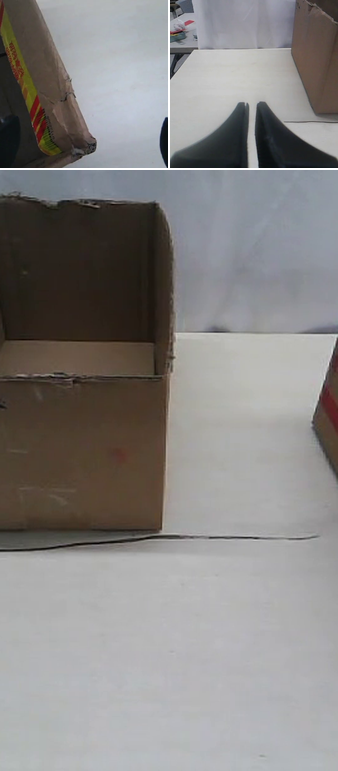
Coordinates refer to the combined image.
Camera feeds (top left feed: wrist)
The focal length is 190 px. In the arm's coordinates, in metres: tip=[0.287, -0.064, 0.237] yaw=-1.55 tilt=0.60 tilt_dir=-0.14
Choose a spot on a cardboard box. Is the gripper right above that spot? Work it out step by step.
Cardboard box: at (52, 78)
Where the gripper would land: (80, 136)
Error right in the picture ≈ -0.029 m
Error up in the picture ≈ 0.058 m
Picture right, in the arm's axes = (cos(yaw), sin(yaw)) = (cos(-1.55), sin(-1.55)) = (0.021, -1.000)
Picture up, in the arm's axes = (-sin(yaw), cos(yaw)) = (1.000, 0.021)
Move = error right · picture right + error up · picture up = -0.029 · (0.021, -1.000) + 0.058 · (1.000, 0.021) = (0.057, 0.030) m
Target = tip + move = (0.287, -0.064) + (0.057, 0.030) = (0.344, -0.034) m
Distance to move = √(0.057² + 0.030²) = 0.064 m
Lined up (within 0.02 m)? 0.064 ≥ 0.02, so no
